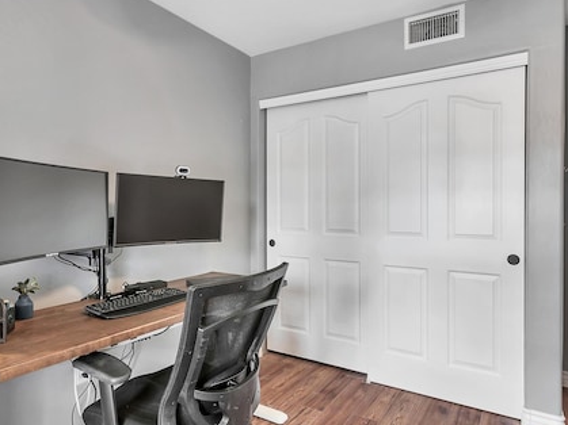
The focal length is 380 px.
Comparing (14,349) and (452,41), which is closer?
(14,349)

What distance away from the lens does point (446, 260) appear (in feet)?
7.95

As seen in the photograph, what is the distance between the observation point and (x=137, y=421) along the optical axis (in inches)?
51.5

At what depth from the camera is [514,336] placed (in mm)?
2232

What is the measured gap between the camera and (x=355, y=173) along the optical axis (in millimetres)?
2791

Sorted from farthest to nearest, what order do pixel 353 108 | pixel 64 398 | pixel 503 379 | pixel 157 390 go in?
1. pixel 353 108
2. pixel 503 379
3. pixel 64 398
4. pixel 157 390

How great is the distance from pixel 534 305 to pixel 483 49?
1.51m

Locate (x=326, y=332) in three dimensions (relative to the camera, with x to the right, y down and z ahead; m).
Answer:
(0.32, 0.93, 2.98)

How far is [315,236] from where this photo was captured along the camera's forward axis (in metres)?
2.99

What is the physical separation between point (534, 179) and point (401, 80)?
1.00 metres

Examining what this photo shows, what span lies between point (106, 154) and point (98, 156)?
5 cm

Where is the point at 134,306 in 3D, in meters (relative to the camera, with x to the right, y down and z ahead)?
(-0.66, 0.42, 1.71)

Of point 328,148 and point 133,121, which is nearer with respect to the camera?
point 133,121

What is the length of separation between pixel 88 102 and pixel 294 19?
1.44m

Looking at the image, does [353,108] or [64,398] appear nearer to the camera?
[64,398]

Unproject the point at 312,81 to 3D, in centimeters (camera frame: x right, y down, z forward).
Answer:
(22, -101, 291)

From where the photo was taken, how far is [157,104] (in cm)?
236

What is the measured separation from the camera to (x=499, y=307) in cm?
228

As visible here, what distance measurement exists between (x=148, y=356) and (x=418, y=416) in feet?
5.45

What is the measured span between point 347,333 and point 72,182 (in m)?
2.14

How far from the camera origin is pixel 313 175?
2971 mm

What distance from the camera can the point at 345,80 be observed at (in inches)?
109

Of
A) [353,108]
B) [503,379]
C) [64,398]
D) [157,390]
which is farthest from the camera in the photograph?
[353,108]
